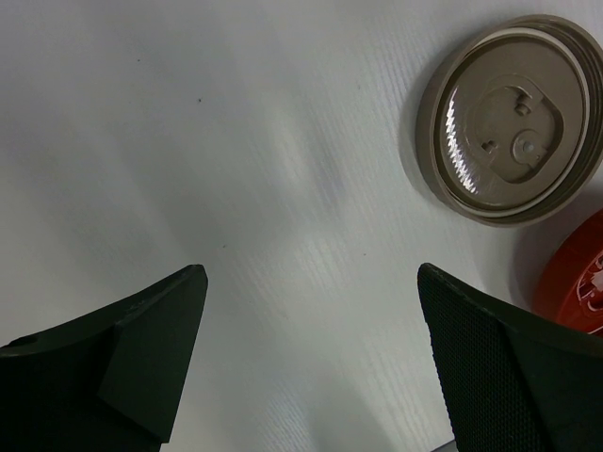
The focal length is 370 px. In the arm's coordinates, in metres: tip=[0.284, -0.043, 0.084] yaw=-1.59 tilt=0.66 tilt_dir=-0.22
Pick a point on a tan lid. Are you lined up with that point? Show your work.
Tan lid: at (510, 138)
Where the gripper would land if lowered straight down: (291, 233)
Error right in the image ~ 0.132 m
Error up in the image ~ 0.054 m
Image right, in the arm's axes = (cos(yaw), sin(yaw)) = (cos(-1.59), sin(-1.59)) = (-0.019, -1.000)
Image up, in the arm's axes = (-sin(yaw), cos(yaw)) = (1.000, -0.019)
Move = error right * image right + error up * image up = 0.132 * (-0.019, -1.000) + 0.054 * (1.000, -0.019) = (0.051, -0.133) m
Goal = tip + move = (0.284, -0.043) + (0.051, -0.133) = (0.335, -0.176) m
Length of the move = sqrt(0.051**2 + (-0.133)**2) = 0.142 m
Lined up (within 0.02 m)? 0.142 >= 0.02, so no
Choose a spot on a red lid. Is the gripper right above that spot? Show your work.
Red lid: at (568, 296)
Where the gripper would land if lowered straight down: (291, 233)
Error right in the image ~ 0.159 m
Error up in the image ~ -0.037 m
Image right, in the arm's axes = (cos(yaw), sin(yaw)) = (cos(-1.59), sin(-1.59)) = (-0.019, -1.000)
Image up, in the arm's axes = (-sin(yaw), cos(yaw)) = (1.000, -0.019)
Move = error right * image right + error up * image up = 0.159 * (-0.019, -1.000) + (-0.037) * (1.000, -0.019) = (-0.040, -0.158) m
Goal = tip + move = (0.284, -0.043) + (-0.040, -0.158) = (0.244, -0.201) m
Length of the move = sqrt((-0.040)**2 + (-0.158)**2) = 0.163 m
Lined up (within 0.02 m)? 0.163 >= 0.02, so no
